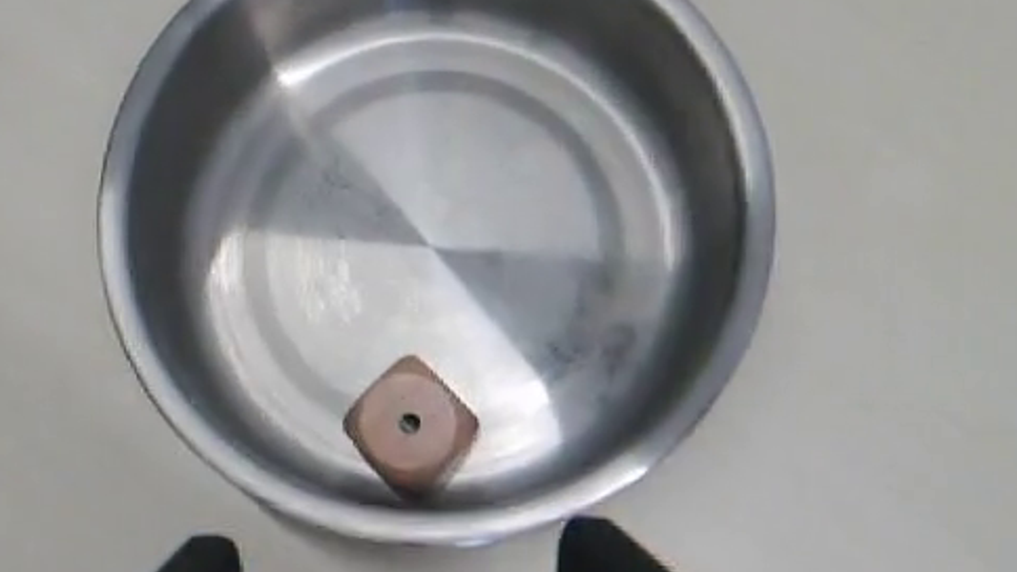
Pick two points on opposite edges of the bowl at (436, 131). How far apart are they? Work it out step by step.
Physical size ≈ 17.7 cm
Edge pixels: (99, 222), (772, 222)
Size in the image = 772 − 99 = 673 px
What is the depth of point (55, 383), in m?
0.320
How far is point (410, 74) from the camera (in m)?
0.323
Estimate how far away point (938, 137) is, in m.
0.312
